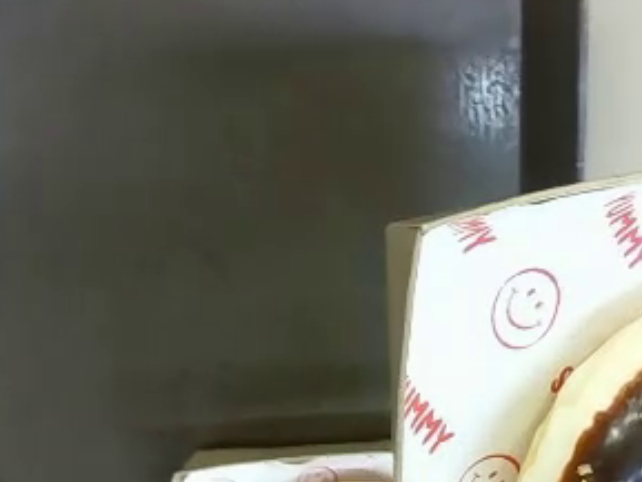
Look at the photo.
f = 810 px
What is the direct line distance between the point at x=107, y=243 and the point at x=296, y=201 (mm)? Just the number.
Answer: 80
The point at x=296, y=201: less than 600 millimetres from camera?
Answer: yep
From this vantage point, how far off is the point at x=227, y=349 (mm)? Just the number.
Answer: 342
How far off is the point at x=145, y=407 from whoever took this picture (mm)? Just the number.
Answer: 345
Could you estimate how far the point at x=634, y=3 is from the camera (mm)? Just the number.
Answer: 324
